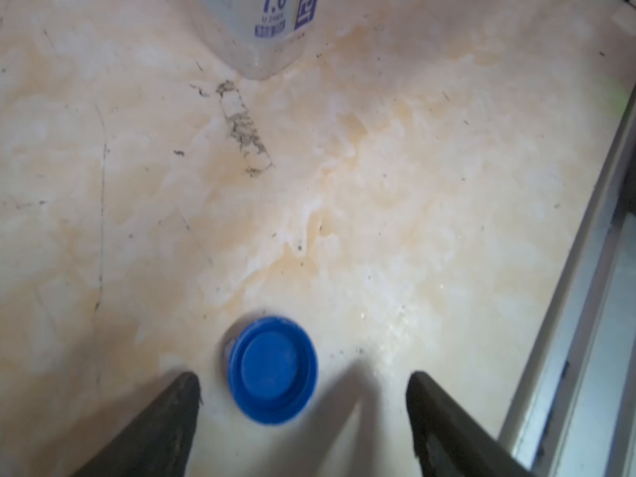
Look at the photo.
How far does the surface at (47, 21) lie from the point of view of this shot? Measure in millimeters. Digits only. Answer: 127
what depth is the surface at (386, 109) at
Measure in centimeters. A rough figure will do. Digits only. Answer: 16
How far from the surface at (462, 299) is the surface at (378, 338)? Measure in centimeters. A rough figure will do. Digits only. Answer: 5
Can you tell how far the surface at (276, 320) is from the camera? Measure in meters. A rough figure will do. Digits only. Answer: 0.10
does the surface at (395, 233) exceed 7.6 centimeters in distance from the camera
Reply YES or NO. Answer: YES.
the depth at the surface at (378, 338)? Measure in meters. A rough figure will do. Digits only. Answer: 0.12
